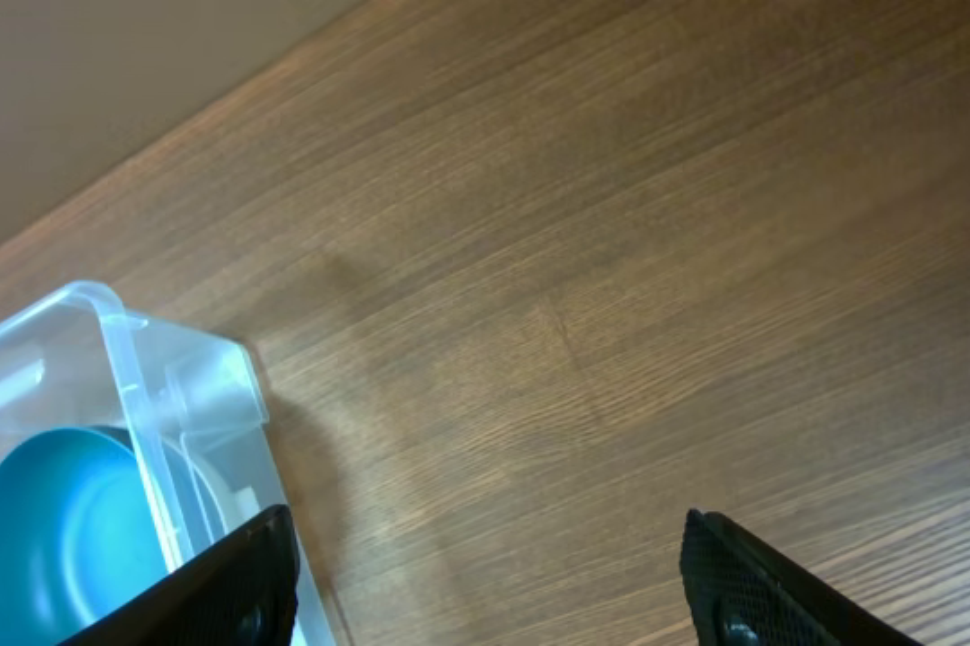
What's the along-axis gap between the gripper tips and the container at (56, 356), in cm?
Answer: around 26.5 cm
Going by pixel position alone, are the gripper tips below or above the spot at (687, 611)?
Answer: above
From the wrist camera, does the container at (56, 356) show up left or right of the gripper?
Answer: left
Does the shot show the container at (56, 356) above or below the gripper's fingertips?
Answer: above
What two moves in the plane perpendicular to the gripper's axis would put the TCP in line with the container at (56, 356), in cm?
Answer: left 30.0 cm / down 10.9 cm
